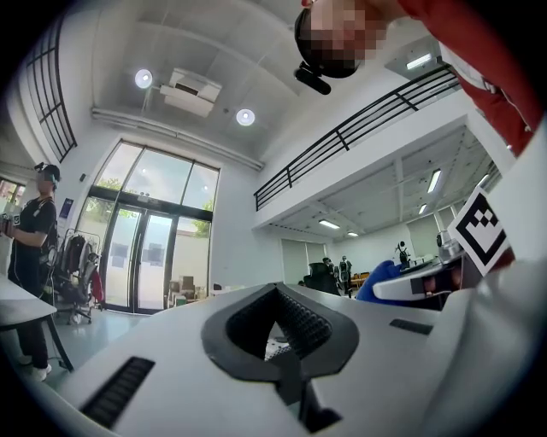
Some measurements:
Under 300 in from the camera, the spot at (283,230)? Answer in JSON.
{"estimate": true}

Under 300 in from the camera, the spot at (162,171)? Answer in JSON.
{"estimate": true}

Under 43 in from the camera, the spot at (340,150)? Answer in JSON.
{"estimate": false}

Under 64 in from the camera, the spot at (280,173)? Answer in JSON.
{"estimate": false}

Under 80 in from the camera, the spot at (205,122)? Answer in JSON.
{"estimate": false}

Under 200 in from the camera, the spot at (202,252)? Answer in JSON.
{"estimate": true}

